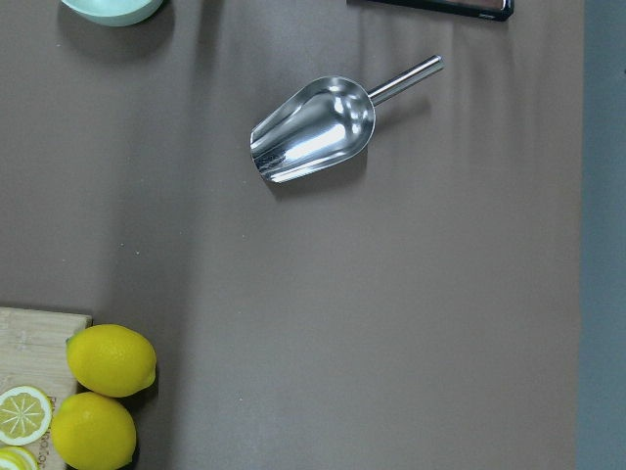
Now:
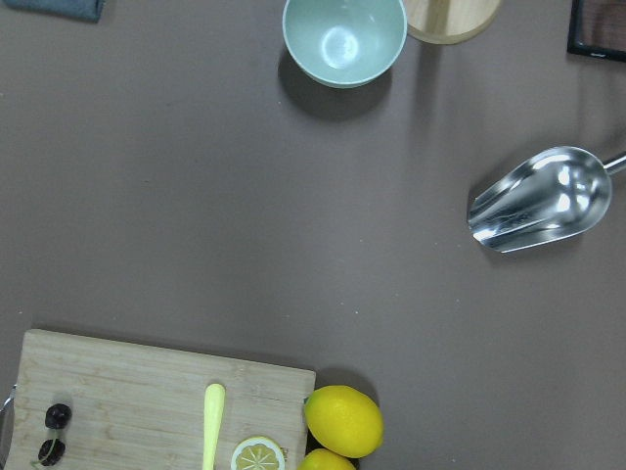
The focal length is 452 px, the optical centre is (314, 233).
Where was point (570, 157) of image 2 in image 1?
[341, 87]
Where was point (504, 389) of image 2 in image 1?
[293, 322]
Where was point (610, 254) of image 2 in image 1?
[395, 184]
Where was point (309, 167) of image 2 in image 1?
[88, 108]
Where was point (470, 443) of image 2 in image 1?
[260, 380]
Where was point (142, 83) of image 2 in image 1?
out of view
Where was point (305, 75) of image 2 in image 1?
[85, 18]
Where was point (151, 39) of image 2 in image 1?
out of view
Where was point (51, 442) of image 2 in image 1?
out of view
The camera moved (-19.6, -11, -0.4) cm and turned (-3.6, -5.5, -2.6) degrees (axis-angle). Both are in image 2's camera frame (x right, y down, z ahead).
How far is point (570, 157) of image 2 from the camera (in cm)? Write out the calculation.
Same point in image 1: (341, 87)
Lens distortion: small
Corrected for the turn = (341, 87) rotated by (3.6, 5.5, 2.6) degrees = (394, 56)
Parallax in x = 394 - 570 = -176 px
Pixels from centre = 394 - 314 = 80 px
Depth = (focal length · move right - pixels from centre · move ahead) / parallax = (452 · (-19.6) - 80 · (-0.4)) / (-176) = (-8859.2 - (-32)) / (-176) = -8827.2 / (-176) = 50.2 cm
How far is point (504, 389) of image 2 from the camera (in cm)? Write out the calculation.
Same point in image 1: (293, 322)
Lens distortion: small
Corrected for the turn = (293, 322) rotated by (3.6, 5.5, 2.6) degrees = (333, 293)
Parallax in x = 333 - 504 = -171 px
Pixels from centre = 333 - 314 = 19 px
Depth = (focal length · move right - pixels from centre · move ahead) / parallax = (452 · (-19.6) - 19 · (-0.4)) / (-171) = (-8859.2 - (-7.6)) / (-171) = -8851.6 / (-171) = 51.8 cm
